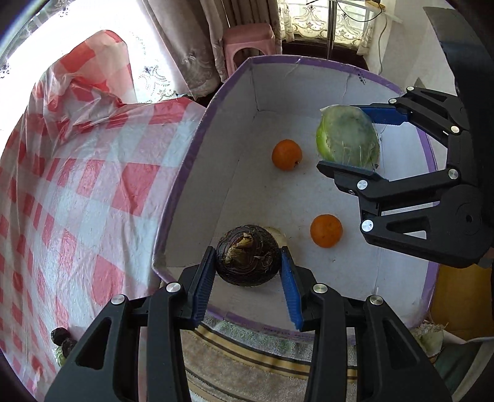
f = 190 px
> Suppose the green fruit at 347,138 is to be moved into the dark brown round fruit at 247,253's column of the photo. Is the needed shift toward the right?
No.
> An arm moving in from the image's right side grabs the first object it reaches horizontally. Which is it, the dark brown round fruit at 247,253 or the green fruit at 347,138?
The green fruit.
> Would the red-and-white checked plastic cloth at 91,164 get closer to the centre if the camera's view shifted right?
No.
> Starting from the centre of the picture, which direction leads toward the red-and-white checked plastic cloth at 91,164, right or left?
Left.
